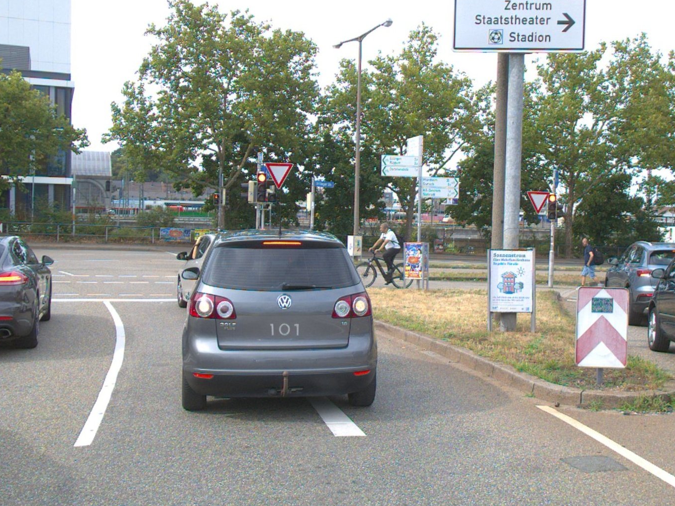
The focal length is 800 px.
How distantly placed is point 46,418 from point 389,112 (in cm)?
4465

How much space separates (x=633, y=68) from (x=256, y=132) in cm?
2668

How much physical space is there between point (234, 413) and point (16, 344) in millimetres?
4840

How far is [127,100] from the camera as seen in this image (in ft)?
144

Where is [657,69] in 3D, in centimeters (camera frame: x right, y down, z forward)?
(2025, -1111, 5019)

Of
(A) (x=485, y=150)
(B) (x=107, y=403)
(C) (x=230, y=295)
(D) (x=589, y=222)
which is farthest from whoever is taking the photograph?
(D) (x=589, y=222)

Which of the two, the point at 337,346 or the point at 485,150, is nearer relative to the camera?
the point at 337,346

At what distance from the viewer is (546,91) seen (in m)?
56.5

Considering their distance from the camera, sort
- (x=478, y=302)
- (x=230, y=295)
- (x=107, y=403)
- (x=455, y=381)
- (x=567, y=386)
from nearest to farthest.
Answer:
(x=230, y=295) → (x=107, y=403) → (x=567, y=386) → (x=455, y=381) → (x=478, y=302)

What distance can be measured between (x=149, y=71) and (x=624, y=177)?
32.8 meters

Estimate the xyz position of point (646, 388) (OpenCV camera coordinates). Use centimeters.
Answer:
(292, 122, 753)

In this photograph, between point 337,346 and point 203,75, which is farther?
point 203,75

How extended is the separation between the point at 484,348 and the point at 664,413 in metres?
2.90

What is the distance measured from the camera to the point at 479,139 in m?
46.9

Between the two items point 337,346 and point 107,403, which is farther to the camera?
point 107,403

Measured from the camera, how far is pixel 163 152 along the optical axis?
143 ft

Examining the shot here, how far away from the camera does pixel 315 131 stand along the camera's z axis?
46240 mm

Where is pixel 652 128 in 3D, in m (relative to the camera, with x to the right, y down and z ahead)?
(19.83, -7.47, 49.97)

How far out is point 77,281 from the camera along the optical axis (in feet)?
74.6

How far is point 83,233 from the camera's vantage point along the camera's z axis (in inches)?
1724

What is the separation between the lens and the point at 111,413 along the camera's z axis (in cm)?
681

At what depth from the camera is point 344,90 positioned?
47005mm

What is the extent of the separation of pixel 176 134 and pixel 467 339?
37.4 metres
